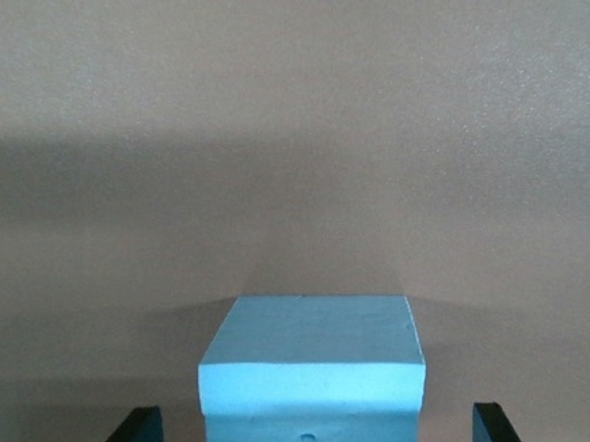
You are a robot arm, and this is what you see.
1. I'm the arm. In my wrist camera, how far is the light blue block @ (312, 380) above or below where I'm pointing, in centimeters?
up: 2.4
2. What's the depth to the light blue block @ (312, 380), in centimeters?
13.2
